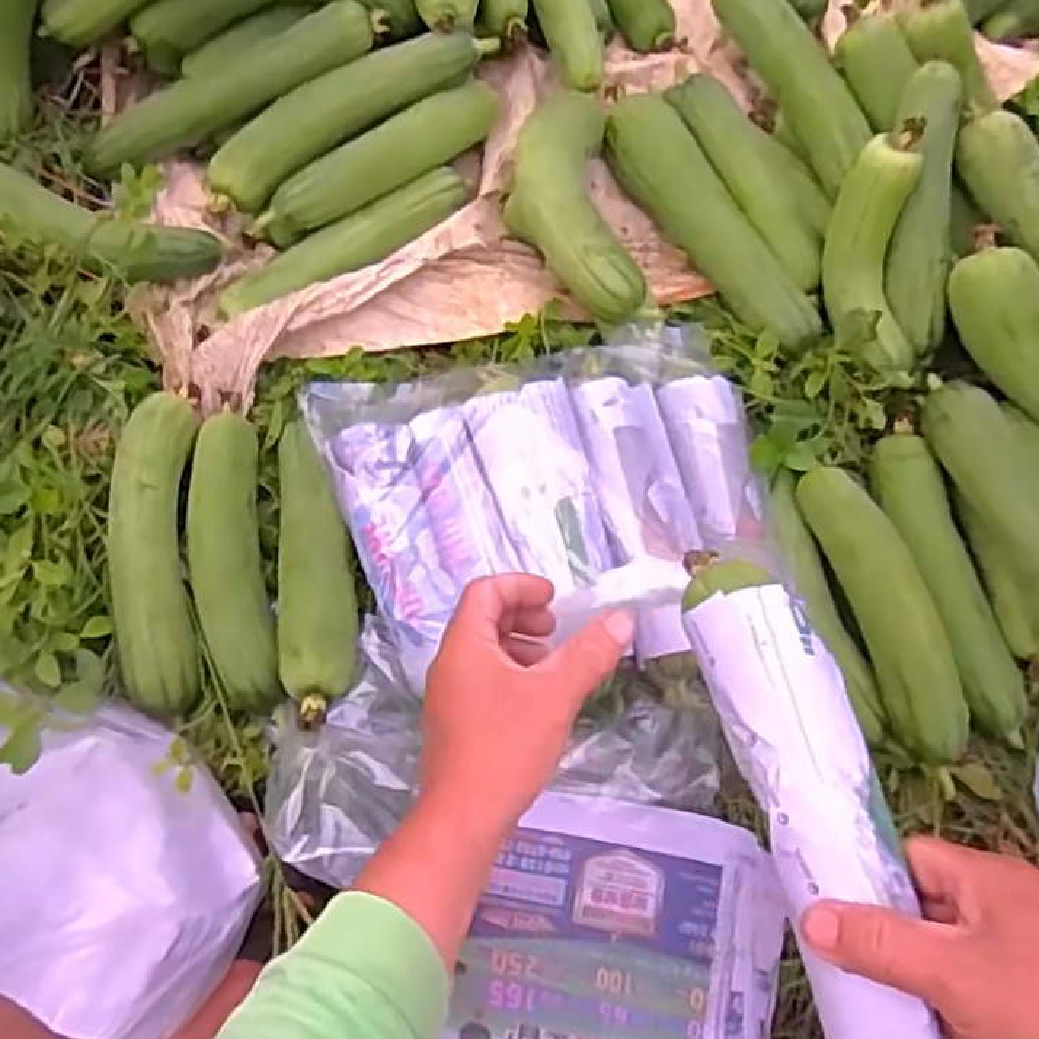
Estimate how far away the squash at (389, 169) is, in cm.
79.0
